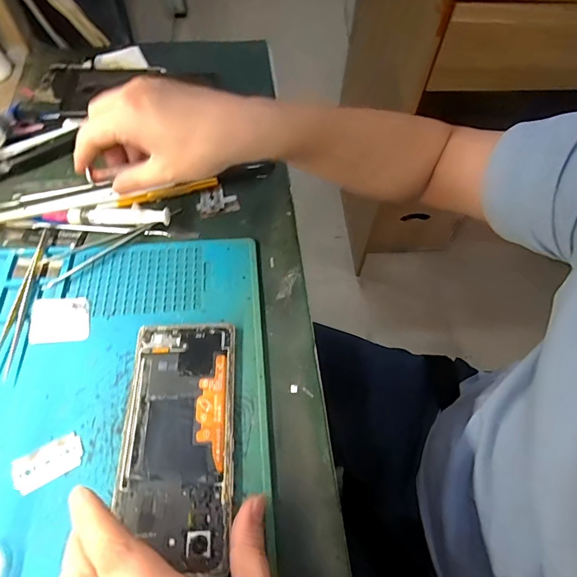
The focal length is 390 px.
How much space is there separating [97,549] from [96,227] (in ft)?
0.85

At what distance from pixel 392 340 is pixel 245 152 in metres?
0.96

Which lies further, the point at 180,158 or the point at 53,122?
the point at 53,122

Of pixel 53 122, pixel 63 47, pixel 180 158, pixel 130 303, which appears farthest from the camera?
pixel 63 47

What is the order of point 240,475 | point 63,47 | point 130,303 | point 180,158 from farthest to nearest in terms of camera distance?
point 63,47 > point 130,303 > point 180,158 > point 240,475

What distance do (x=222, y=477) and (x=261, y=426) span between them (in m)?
0.04

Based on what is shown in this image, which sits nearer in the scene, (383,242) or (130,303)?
(130,303)

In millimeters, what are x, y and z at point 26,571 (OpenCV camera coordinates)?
(-153, 166, 229)

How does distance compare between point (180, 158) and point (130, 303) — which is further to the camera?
point (130, 303)

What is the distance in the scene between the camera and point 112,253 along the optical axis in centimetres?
34.2

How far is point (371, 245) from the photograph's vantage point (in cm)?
124.6

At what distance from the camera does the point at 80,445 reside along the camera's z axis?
0.26 m

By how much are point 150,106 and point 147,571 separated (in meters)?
0.27

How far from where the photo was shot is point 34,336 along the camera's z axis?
29.8cm

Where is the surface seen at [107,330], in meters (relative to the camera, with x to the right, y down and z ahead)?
(-0.143, 0.033, 0.307)

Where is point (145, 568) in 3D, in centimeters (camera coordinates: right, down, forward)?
(-6.6, 13.0, 18.1)

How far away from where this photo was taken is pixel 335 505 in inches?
9.80

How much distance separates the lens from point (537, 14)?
603 millimetres

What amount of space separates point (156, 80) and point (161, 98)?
0.02m

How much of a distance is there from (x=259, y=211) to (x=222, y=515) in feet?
0.83

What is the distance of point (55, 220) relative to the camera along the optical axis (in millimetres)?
353

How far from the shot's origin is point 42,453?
0.26 metres

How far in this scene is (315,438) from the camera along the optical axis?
0.882 ft
